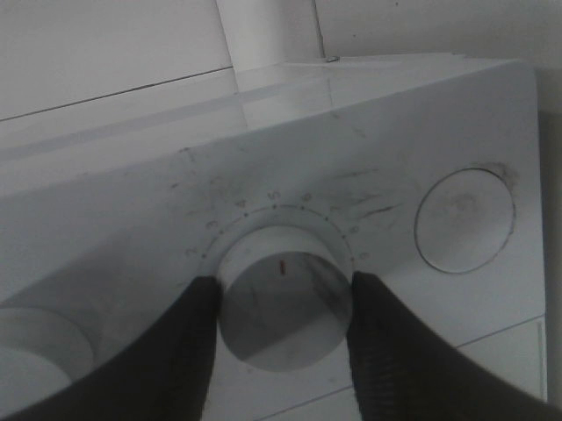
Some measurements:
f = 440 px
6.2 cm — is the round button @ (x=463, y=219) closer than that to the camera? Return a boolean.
false
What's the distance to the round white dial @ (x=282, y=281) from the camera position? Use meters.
0.11 m
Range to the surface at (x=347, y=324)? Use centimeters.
12 cm
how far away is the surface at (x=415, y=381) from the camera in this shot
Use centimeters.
7 cm
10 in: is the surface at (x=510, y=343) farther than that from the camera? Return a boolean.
false
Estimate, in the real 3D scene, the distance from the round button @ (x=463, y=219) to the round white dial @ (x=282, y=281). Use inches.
3 in
